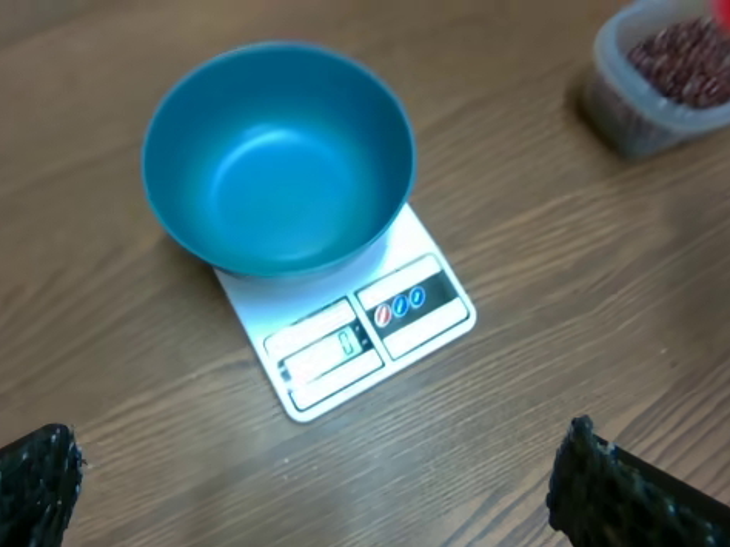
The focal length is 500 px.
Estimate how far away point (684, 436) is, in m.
0.346
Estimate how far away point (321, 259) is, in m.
0.344
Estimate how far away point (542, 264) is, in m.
0.393
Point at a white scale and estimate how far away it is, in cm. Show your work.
Pixel: (344, 324)
Edge pixels: (256, 349), (442, 256)
Apparent size = √((442 − 256)² + (349 − 256)²) = 208 px
True size ≈ 15.1 cm
Depth = focal length × true size / apparent size = 500 × 15.1 / 208 = 36.3 cm
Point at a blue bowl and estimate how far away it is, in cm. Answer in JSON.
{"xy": [279, 159], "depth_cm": 37.6}
